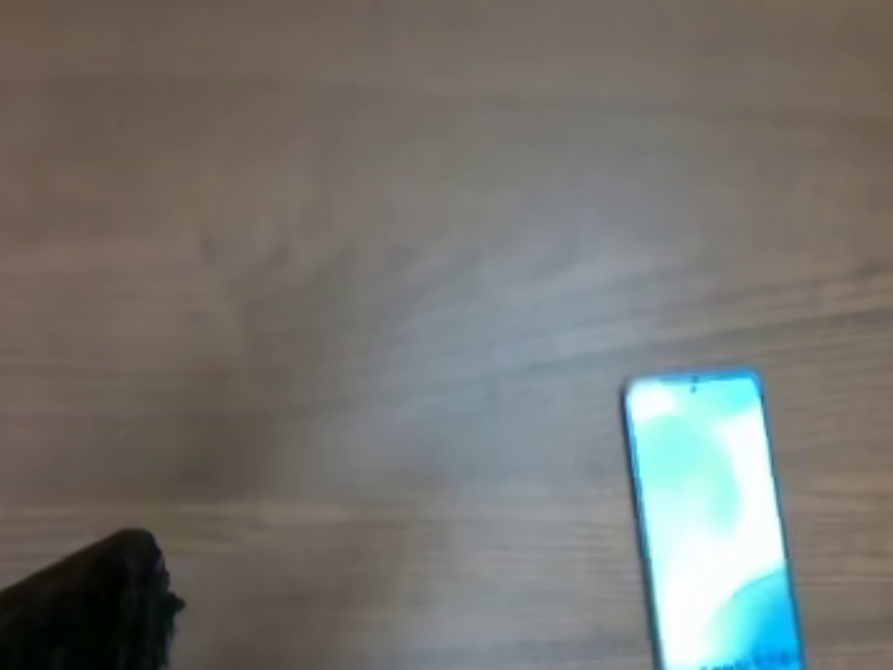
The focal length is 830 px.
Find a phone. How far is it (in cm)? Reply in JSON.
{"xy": [726, 628], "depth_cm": 40.9}
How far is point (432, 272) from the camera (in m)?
0.420
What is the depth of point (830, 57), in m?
0.503
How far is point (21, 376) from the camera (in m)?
0.369
